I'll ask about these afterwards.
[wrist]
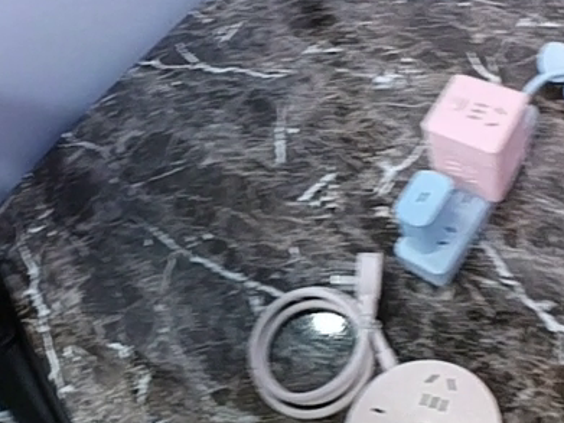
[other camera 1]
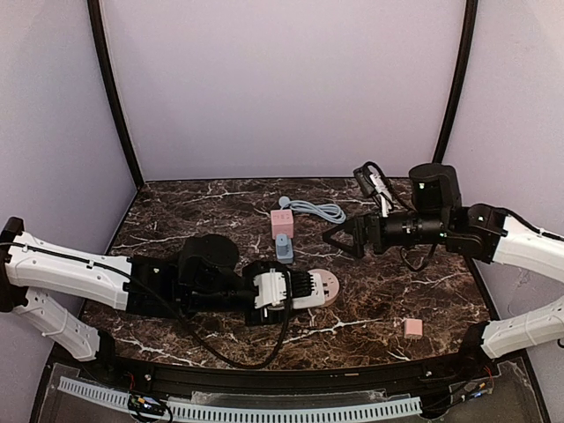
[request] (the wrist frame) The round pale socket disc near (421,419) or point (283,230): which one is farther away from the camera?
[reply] The farther one is point (283,230).
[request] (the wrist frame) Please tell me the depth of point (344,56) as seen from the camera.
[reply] About 0.541 m from the camera.
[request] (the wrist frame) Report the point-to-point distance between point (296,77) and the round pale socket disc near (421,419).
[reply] Roughly 0.395 m.
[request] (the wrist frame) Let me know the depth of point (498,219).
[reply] It's 0.371 m away.
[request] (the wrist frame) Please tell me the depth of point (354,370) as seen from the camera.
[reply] It's roughly 0.332 m from the lens.
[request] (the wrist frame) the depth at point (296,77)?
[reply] It's 0.554 m away.
